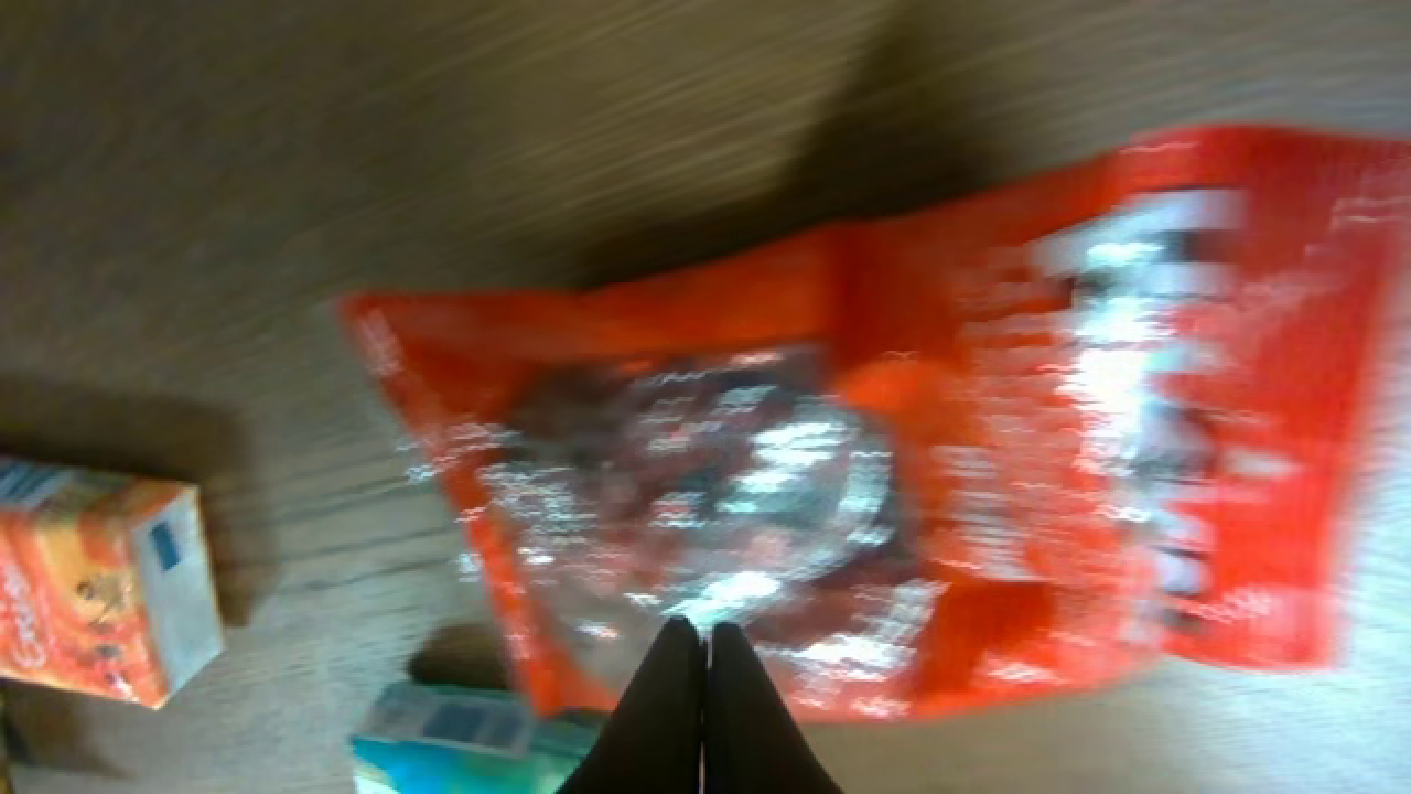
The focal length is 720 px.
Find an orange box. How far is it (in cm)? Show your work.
Pixel: (111, 616)
Opposite edges: (111, 475), (111, 698)
Span in pixels = 698 − 475 = 223 px
Real span ≈ 5.5 cm
Distance = focal length × real span ÷ span in pixels = 720 × 5.5 ÷ 223 = 17.8 cm
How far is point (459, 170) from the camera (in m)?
0.14
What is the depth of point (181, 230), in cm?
15.8
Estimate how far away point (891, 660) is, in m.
0.13
